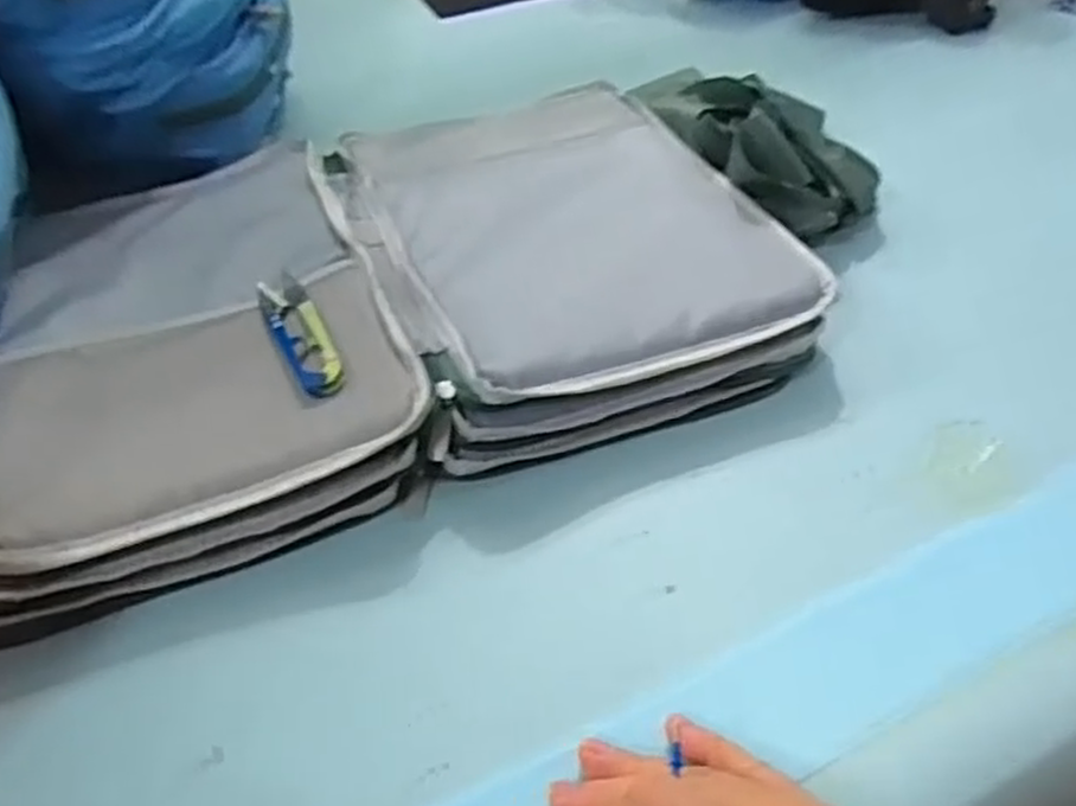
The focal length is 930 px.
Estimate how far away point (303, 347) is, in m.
0.526
